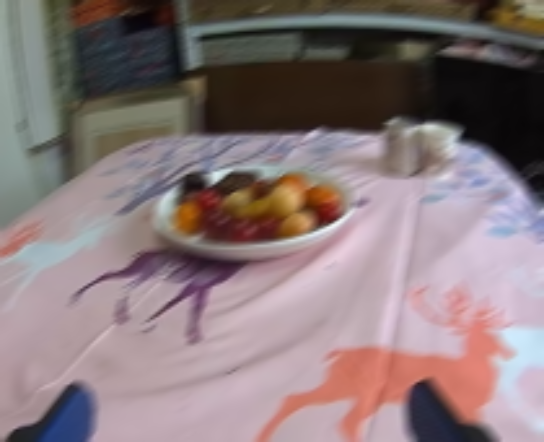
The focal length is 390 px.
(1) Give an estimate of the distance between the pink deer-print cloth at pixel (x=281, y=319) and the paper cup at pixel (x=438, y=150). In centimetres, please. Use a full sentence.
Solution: Measured in 3D, the distance from the pink deer-print cloth at pixel (x=281, y=319) to the paper cup at pixel (x=438, y=150) is 43.0 cm.
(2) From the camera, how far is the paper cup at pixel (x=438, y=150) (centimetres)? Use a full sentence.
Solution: The z-distance from the camera to the paper cup at pixel (x=438, y=150) is 60.8 cm.
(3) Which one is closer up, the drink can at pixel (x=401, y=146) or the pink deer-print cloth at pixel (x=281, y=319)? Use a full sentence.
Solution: Measured from the camera, the closer of the drink can at pixel (x=401, y=146) and the pink deer-print cloth at pixel (x=281, y=319) is the pink deer-print cloth.
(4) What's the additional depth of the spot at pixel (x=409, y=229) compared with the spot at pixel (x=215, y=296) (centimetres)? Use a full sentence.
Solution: The spot at pixel (x=409, y=229) is more remote from the camera than the spot at pixel (x=215, y=296) by 8.9 cm.
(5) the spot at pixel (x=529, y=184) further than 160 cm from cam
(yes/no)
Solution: no
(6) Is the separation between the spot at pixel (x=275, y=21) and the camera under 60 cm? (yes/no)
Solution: no
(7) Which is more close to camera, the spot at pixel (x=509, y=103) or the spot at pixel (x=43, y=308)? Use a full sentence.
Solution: Measured from the camera, the closer of the spot at pixel (x=509, y=103) and the spot at pixel (x=43, y=308) is the spot at pixel (x=43, y=308).
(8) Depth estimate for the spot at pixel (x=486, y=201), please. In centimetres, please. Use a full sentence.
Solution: From the viewpoint of this photo, the spot at pixel (x=486, y=201) is 51.9 cm away.
